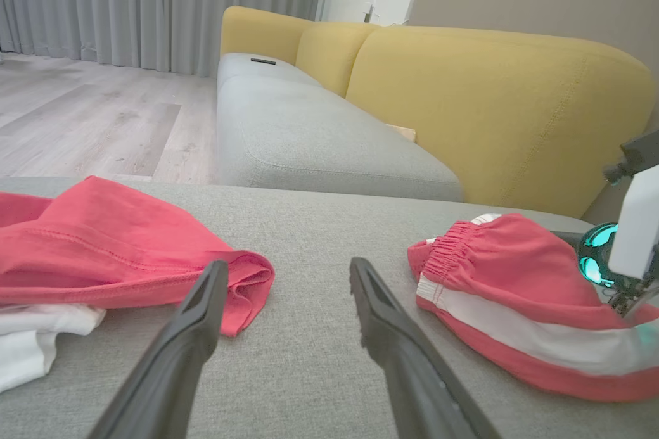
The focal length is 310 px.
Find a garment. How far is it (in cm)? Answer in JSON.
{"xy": [501, 272], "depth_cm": 21.4}
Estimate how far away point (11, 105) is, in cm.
159.8
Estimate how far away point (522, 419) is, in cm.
19.4
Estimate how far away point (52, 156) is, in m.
1.191
